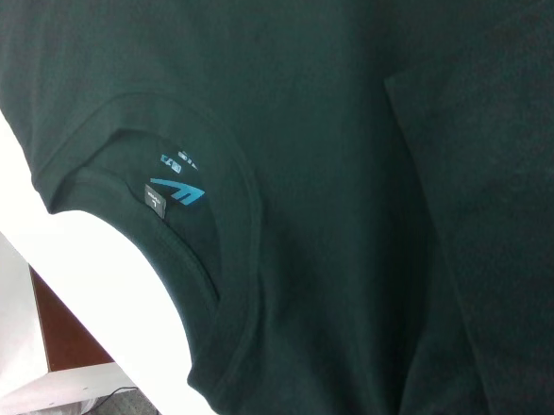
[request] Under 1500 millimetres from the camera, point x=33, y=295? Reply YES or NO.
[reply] YES
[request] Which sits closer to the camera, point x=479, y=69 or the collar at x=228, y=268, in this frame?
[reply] point x=479, y=69
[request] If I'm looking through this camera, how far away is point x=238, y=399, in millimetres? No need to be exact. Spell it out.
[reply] two hundred seventy-five millimetres
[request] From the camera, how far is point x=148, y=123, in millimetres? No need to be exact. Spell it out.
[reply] three hundred twenty-seven millimetres
